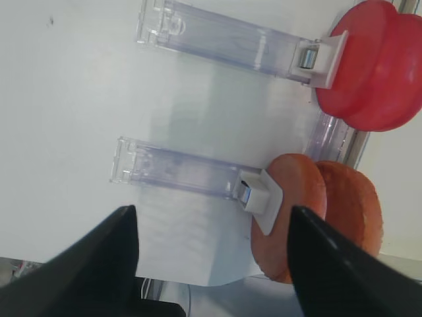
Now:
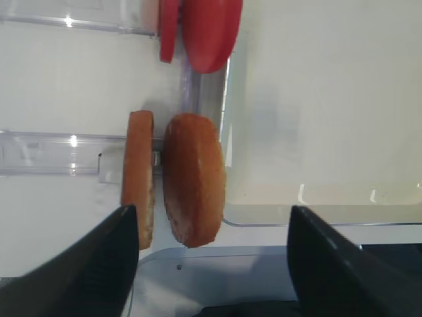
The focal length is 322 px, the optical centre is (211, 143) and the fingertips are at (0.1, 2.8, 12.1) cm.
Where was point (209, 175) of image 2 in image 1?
[371, 230]
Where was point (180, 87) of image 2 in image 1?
[315, 130]
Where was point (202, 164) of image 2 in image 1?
[367, 220]
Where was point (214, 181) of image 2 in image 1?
[375, 237]
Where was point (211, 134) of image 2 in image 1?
[372, 191]
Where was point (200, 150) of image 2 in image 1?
[364, 206]
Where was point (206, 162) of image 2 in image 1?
[370, 218]
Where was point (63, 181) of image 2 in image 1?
[195, 199]
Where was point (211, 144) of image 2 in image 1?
[374, 201]
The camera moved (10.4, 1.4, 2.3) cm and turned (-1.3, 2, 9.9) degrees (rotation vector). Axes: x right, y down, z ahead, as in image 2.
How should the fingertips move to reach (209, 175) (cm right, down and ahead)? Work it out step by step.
Match in image 1: (371, 230)
Lens distortion: small
With the camera's turn undone = (371, 230) rotated by (1.3, -2, -9.9) degrees = (368, 194)
Disparity in x = 368 - 209 = 159 px
Pixels from centre = 368 - 211 = 157 px
Depth = (focal length * move right - pixels from centre * move ahead) / disparity = (322 * 10.4 - 157 * 2.3) / 159 = (3348.8 - 361.1) / 159 = 2987.7 / 159 = 18.8 cm
Right of the camera = (x - centre x) * depth / focal length = (209 - 211) * 18.8 / 322 = -0.1 cm
Down from the camera = (y - centre y) * depth / focal length = (175 - 143) * 18.8 / 322 = 1.9 cm
From the fingertips = (right, down, depth) - fingertips = (-0.1, 1.9, 18.8) - (0.1, 2.8, 12.1) = (-0.2, -0.9, 6.7) cm
Would the fingertips close on that exact spot? no
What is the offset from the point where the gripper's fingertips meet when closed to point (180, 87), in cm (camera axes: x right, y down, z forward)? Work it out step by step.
Match in image 1: (315, 130)
Lens distortion: small
With the camera's turn undone = (315, 130) rotated by (1.3, -2, -9.9) degrees = (299, 106)
Disparity in x = 299 - 180 = 119 px
Pixels from centre = 299 - 211 = 88 px
Depth = (focal length * move right - pixels from centre * move ahead) / disparity = (322 * 10.4 - 88 * 2.3) / 119 = (3348.8 - 202.4) / 119 = 3146.4 / 119 = 26.4 cm
Right of the camera = (x - centre x) * depth / focal length = (180 - 211) * 26.4 / 322 = -2.5 cm
Down from the camera = (y - centre y) * depth / focal length = (87 - 143) * 26.4 / 322 = -4.6 cm
From the fingertips = (right, down, depth) - fingertips = (-2.5, -4.6, 26.4) - (0.1, 2.8, 12.1) = (-2.6, -7.4, 14.3) cm
Would the fingertips close on that exact spot? no
